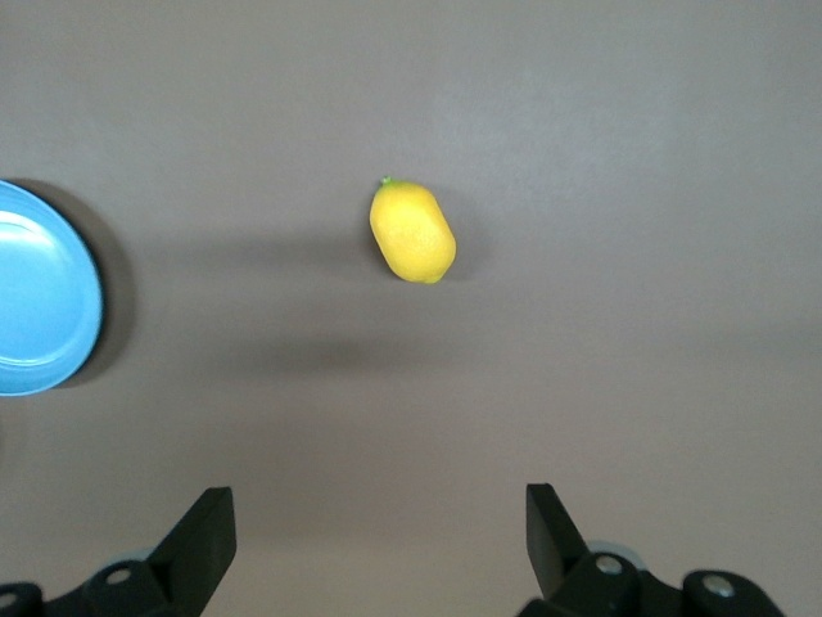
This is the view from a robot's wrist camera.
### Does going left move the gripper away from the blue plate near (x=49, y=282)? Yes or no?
no

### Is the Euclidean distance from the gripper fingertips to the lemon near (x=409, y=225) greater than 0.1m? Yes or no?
yes

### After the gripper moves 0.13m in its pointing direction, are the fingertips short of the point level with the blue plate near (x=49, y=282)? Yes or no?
yes

